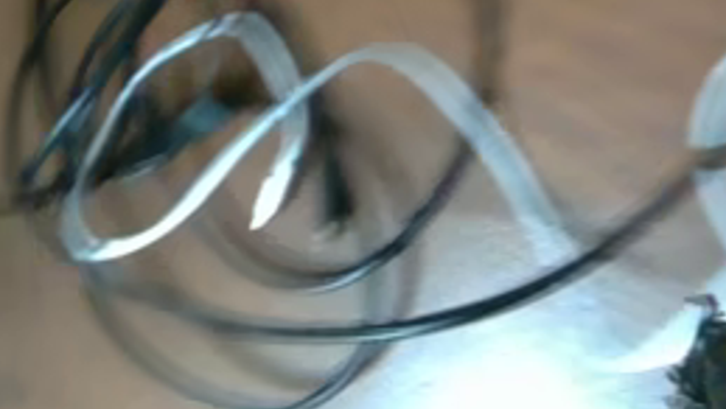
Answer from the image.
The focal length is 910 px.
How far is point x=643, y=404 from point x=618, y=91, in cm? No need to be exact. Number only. 10
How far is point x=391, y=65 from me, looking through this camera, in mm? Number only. 328
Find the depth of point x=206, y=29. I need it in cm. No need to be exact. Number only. 37
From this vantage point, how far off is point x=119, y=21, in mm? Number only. 391
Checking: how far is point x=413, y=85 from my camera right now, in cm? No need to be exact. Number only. 32
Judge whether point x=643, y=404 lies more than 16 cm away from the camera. Yes.
